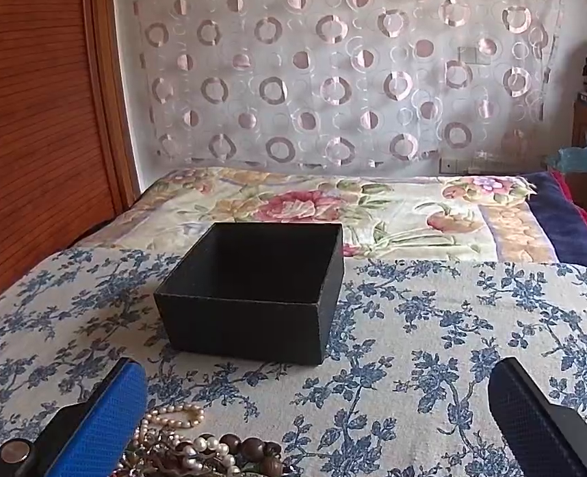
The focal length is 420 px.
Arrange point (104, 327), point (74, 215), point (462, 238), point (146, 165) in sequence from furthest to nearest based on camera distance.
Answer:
point (146, 165) → point (74, 215) → point (462, 238) → point (104, 327)

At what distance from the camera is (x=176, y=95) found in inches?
86.56

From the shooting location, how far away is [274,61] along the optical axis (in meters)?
2.03

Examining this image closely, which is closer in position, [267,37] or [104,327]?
[104,327]

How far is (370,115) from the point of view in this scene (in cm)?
206.8

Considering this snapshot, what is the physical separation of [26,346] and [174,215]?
0.94 m

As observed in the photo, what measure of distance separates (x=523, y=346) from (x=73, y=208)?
4.233 feet

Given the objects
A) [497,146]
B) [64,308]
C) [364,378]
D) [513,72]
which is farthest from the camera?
[497,146]

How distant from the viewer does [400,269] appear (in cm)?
40.7

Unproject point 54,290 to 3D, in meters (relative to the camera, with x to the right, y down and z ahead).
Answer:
(-0.281, 0.059, 0.436)

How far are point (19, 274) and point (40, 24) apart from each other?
71.9cm

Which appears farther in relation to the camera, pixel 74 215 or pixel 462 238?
pixel 74 215

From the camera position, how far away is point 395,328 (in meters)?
0.33

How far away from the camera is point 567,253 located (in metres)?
0.91

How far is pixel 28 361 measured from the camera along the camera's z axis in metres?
0.32

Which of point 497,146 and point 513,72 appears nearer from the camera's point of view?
point 513,72

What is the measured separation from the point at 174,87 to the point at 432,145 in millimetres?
1431

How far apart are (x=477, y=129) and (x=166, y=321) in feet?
6.69

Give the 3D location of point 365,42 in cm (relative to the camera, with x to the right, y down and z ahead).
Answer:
(34.5, -97.2, 190.5)

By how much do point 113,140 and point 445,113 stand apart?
1.56 metres

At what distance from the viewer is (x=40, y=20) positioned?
0.96 metres

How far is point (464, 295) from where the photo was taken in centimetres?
35.8

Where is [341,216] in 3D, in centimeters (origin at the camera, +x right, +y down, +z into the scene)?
(13.9, -6.4, 123.7)
